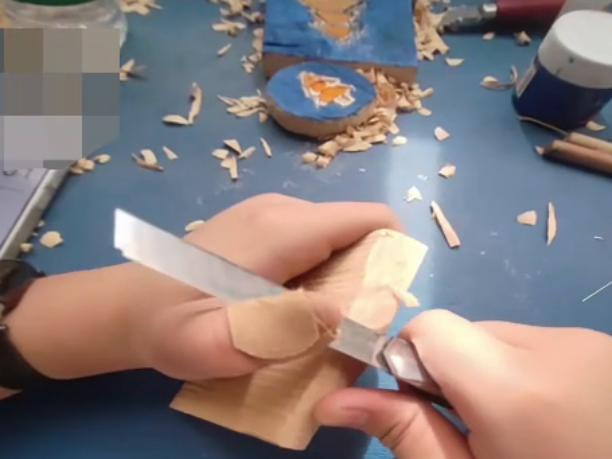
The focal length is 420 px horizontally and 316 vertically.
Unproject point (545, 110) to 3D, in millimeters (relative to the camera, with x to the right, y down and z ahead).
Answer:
(158, -101, 297)

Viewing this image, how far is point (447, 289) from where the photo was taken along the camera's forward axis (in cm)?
21.6

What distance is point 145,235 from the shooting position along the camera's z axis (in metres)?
0.11

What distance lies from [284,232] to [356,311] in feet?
0.14

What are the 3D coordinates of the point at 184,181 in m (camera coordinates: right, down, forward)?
(-0.066, -0.032, 0.264)

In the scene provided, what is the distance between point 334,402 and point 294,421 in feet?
0.04

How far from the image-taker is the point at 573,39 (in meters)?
0.27

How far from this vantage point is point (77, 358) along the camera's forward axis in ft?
0.46

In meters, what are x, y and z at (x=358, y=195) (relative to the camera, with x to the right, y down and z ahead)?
(0.032, -0.025, 0.259)

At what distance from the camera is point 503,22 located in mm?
372

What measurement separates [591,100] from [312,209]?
0.805 feet

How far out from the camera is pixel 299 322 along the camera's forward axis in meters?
0.09

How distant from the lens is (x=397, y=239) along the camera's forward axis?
0.475 feet

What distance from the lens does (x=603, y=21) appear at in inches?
11.15

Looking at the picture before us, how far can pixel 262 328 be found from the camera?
0.09m
